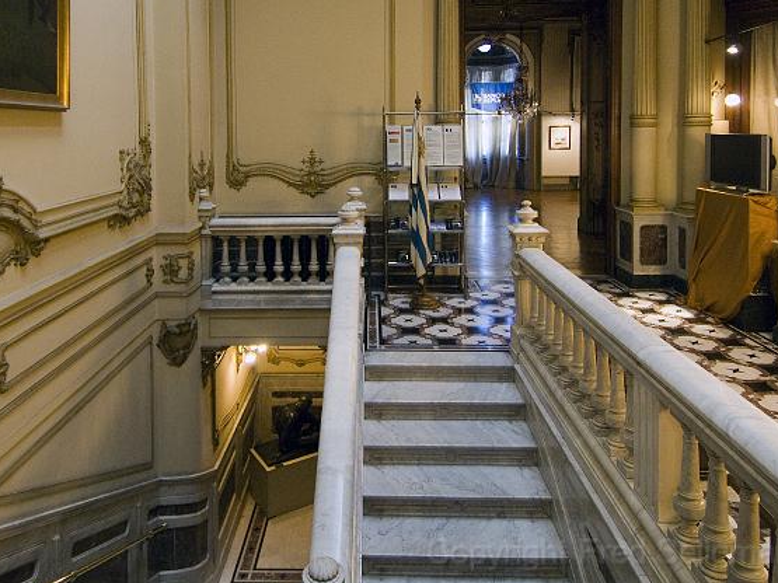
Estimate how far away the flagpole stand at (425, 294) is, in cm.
667.6
